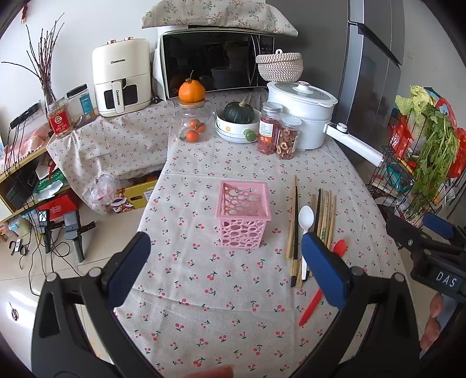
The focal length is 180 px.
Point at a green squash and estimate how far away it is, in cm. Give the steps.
Location: (236, 112)
Edges: (223, 111), (254, 111)
Size in the image = 254 - 223 = 31 px
Real size: about 9.5 cm
Depth = focal length * real size / size in the image = 180 * 9.5 / 31 = 55.2 cm
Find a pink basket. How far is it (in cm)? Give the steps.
Location: (243, 208)
Edges: (242, 248), (244, 181)
Size in the image = sqrt((244 - 242)^2 + (248 - 181)^2) = 67 px
Real size: about 11.6 cm
Depth = focal length * real size / size in the image = 180 * 11.6 / 67 = 31.2 cm
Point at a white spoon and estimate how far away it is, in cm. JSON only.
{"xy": [306, 214], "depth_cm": 33.9}
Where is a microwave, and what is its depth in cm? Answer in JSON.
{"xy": [219, 57], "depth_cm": 53.0}
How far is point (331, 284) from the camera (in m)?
0.066
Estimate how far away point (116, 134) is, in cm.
56.4
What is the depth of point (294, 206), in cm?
36.9
